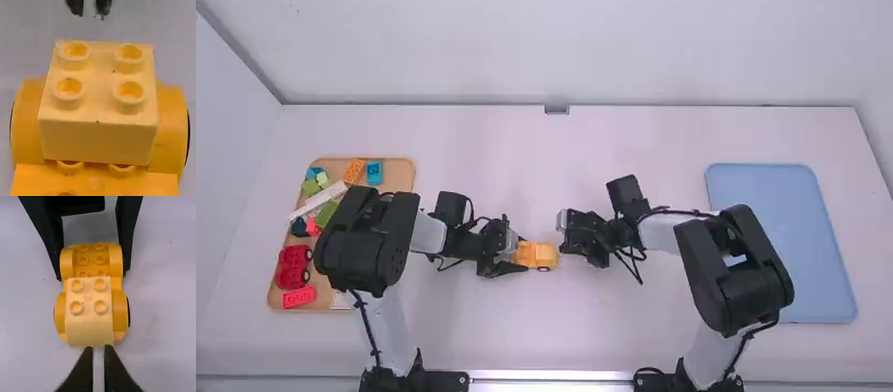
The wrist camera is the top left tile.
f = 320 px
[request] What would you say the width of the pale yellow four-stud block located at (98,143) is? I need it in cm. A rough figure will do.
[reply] ~3 cm
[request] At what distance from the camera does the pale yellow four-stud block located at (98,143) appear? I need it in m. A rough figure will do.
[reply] ~0.09 m
